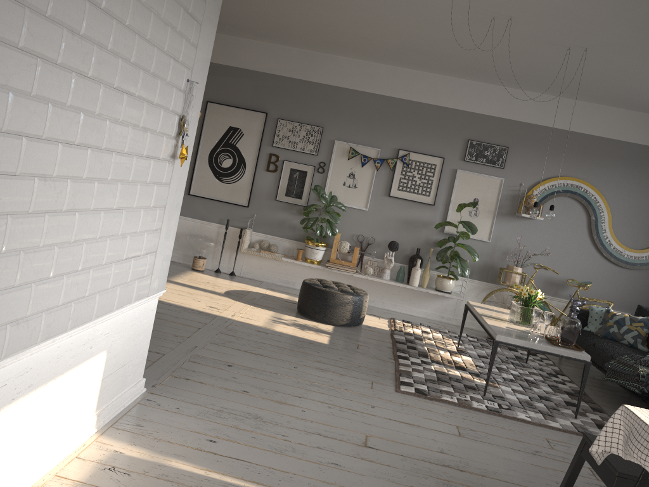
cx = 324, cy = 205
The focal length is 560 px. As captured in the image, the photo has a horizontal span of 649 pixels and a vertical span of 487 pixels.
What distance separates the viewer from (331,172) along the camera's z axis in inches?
279

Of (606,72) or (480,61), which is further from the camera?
(480,61)

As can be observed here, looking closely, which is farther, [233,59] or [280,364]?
[233,59]

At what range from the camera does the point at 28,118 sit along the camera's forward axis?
167 centimetres

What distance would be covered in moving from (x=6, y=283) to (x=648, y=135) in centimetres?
708

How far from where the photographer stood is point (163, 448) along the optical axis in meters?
2.63

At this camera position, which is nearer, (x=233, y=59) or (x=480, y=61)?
(x=480, y=61)

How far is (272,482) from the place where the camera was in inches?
99.3

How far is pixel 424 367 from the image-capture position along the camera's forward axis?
15.6 ft

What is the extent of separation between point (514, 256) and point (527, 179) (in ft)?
3.20

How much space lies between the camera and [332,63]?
23.3ft

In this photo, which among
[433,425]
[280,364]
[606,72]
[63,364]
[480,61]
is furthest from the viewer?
[480,61]

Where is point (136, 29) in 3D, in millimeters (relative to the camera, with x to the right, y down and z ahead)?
(-743, -694, 2217)

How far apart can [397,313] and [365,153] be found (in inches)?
79.9

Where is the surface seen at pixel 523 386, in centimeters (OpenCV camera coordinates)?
(171, 156, 481)

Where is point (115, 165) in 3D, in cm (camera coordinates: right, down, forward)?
(-85, -16, 227)

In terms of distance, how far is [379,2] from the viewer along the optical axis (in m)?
4.83

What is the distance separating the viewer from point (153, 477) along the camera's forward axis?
2.37 metres

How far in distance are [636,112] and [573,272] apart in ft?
6.76

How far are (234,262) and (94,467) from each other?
4912 millimetres

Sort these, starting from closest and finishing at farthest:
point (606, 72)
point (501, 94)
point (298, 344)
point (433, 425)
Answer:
point (433, 425) → point (298, 344) → point (606, 72) → point (501, 94)

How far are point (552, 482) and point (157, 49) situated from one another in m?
3.06

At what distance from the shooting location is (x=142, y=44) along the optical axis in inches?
90.3
